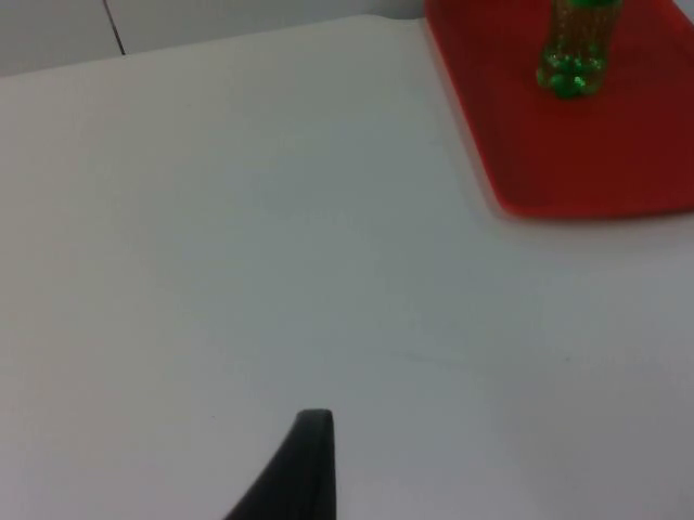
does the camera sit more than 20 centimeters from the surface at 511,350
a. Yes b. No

a.

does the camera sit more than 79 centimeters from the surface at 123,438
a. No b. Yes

a.

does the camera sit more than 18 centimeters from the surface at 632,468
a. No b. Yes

b.

